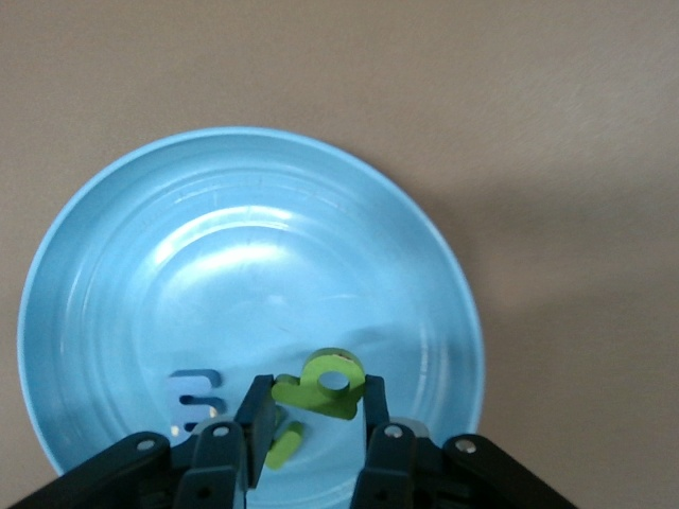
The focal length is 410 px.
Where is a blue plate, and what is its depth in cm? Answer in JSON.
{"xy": [231, 251], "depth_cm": 19.0}
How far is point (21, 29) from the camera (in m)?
0.19
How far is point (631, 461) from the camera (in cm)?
19.0
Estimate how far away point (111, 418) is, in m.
0.20
